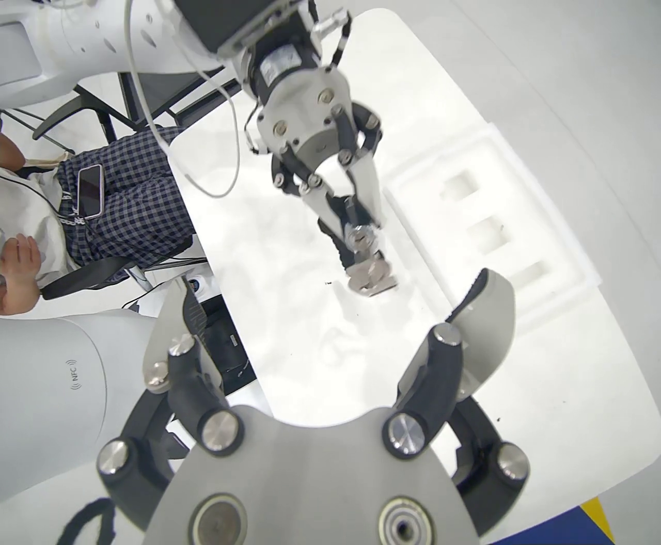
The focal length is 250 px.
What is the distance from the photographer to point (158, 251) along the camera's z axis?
0.70 m

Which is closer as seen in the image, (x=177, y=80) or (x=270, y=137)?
(x=270, y=137)

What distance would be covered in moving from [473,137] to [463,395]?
0.46 m

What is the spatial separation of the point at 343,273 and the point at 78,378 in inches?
16.01

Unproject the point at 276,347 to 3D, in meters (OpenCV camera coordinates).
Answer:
(-0.101, 0.165, 0.479)

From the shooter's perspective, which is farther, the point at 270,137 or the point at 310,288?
the point at 310,288

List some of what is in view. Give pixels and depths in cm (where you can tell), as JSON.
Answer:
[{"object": "white foam tray", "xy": [568, 248], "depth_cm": 35.7}, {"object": "lock", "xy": [356, 235], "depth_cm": 16.8}, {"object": "silver key", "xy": [372, 276]}]

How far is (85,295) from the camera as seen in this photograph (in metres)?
1.37

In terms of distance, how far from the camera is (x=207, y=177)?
55.1 cm

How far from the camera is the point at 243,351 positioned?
848mm

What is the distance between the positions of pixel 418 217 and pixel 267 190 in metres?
0.30

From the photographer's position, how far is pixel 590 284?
34.4 cm

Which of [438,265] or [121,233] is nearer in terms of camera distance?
[438,265]

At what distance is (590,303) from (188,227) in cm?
87.0

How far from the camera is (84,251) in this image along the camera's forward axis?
0.65 m

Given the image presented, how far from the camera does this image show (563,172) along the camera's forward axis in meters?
0.92

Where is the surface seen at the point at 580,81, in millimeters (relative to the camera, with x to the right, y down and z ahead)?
(1073, -769, 933)

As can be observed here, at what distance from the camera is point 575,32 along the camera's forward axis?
0.95 meters
